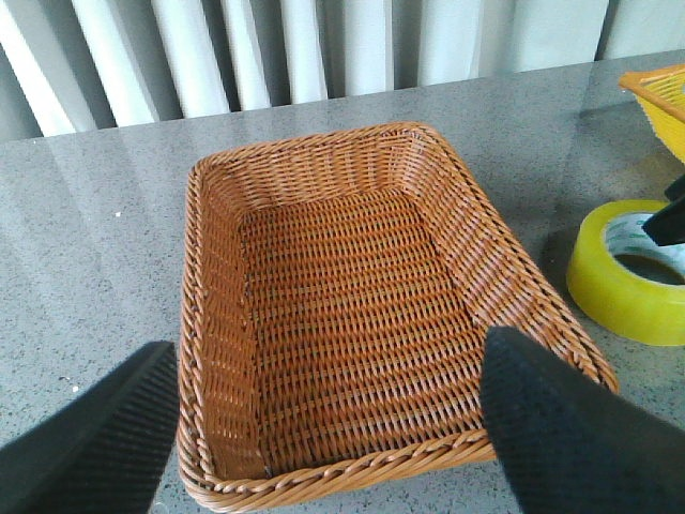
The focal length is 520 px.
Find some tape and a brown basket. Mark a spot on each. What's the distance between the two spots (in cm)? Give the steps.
Tape: at (640, 310), depth ≈ 37.4 cm
Brown basket: at (353, 262), depth ≈ 45.6 cm
Offset across the image ≈ 20.3 cm
Depth offset = 45.6 - 37.4 = 8.2 cm
Total distance = sqrt(offset across the image^2 + depth offset^2) = sqrt(20.3^2 + 8.2^2) = 21.9 cm
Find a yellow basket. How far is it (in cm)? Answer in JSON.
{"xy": [657, 88], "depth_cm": 58.4}
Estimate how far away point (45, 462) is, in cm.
6.9
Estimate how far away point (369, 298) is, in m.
0.423
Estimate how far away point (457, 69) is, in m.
0.734
